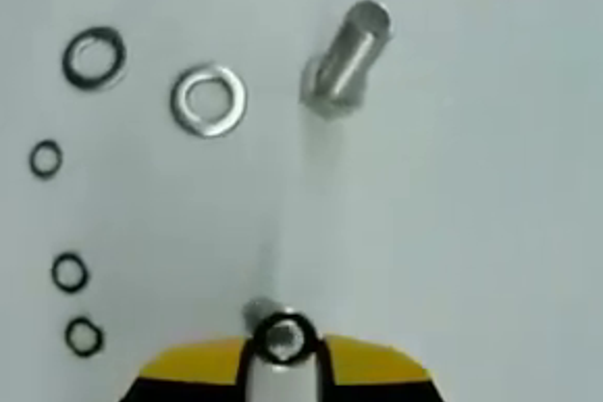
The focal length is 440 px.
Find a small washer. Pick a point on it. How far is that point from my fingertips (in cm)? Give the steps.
Where the fingertips would meet: pixel (282, 346), depth ≈ 12.5 cm
Small washer: pixel (202, 73), depth ≈ 21.0 cm
Forward = object depth - fingertip depth = 21.0 - 12.5 = 8.5 cm
Right of the fingertips ≈ -3.6 cm
Down from the fingertips ≈ -9.6 cm
Distance = √(forward² + right² + down²) = √(8.5² + (-3.6)² + (-9.6)²) = 13.3 cm
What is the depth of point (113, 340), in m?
0.172
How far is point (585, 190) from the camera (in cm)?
22.0
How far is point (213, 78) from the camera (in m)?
0.210
